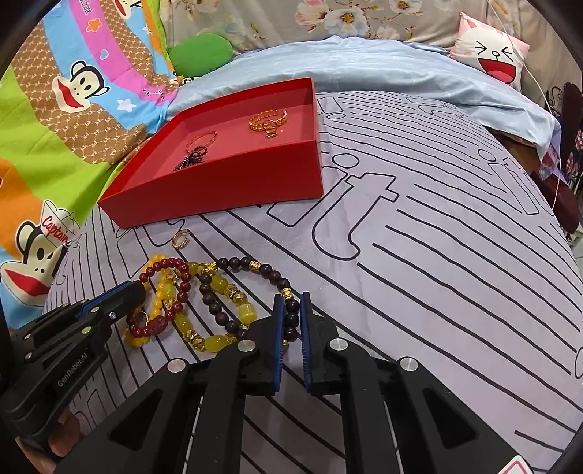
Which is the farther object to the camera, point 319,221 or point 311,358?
point 319,221

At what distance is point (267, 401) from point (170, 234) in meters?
0.165

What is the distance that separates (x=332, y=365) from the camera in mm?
69

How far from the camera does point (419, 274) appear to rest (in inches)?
4.75

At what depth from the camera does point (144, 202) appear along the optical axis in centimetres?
18.2

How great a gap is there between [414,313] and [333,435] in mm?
79

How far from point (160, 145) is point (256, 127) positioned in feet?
0.500

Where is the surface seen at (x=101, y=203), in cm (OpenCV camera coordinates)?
(-20.7, -3.9, 18.1)

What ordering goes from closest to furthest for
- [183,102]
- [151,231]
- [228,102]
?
[151,231], [228,102], [183,102]

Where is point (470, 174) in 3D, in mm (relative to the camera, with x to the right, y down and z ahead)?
(170, -62, 162)

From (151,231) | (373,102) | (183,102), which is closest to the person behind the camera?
(151,231)

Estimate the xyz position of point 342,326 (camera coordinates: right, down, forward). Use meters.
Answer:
(0.028, 0.048, 0.114)

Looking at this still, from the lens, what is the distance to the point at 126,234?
0.213 meters

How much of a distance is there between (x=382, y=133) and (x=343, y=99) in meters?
0.140

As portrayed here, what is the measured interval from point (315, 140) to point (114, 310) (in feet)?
0.562

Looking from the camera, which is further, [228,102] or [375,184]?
[228,102]

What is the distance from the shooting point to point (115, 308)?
110 mm

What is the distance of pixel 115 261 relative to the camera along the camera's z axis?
0.621ft

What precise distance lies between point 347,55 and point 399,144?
560 millimetres

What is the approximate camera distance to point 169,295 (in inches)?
5.81

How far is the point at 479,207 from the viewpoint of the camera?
137 millimetres

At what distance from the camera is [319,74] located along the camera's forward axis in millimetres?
392

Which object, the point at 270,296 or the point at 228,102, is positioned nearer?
the point at 270,296
